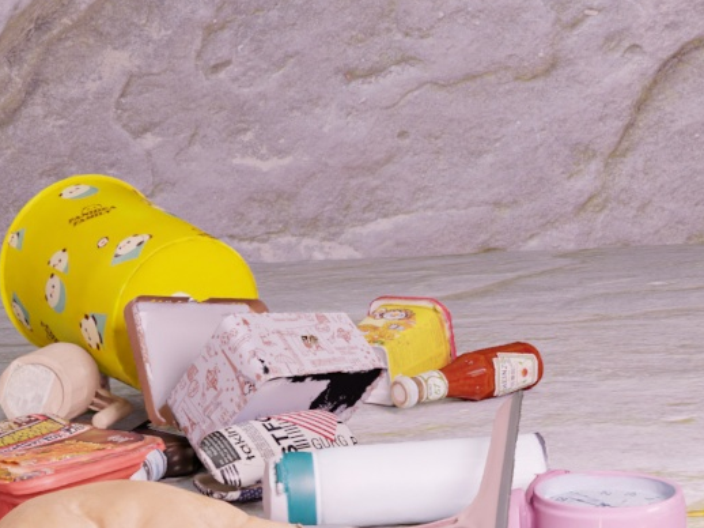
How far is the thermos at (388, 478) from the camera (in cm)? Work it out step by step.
Edges: (263, 487), (546, 469)
Physical size across the line of sight ~ 22.6 cm
Size in the image = sqrt((546 - 263)**2 + (487 - 469)**2) = 284 px
Focal length ~ 1250 px
Depth = focal length * physical size / size in the image = 1250 * 22.6 / 284 = 99.5 cm
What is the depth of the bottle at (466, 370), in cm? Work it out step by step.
Edges: (390, 393), (543, 361)
Physical size across the line of sight ~ 17.8 cm
Size in the image = sqrt((543 - 390)**2 + (393 - 361)**2) = 156 px
Depth = focal length * physical size / size in the image = 1250 * 17.8 / 156 = 142.6 cm
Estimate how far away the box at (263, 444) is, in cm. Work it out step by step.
Edges: (192, 479), (355, 439)
Physical size across the line of sight ~ 15.0 cm
Size in the image = sqrt((355 - 192)**2 + (479 - 439)**2) = 168 px
Depth = focal length * physical size / size in the image = 1250 * 15.0 / 168 = 111.6 cm
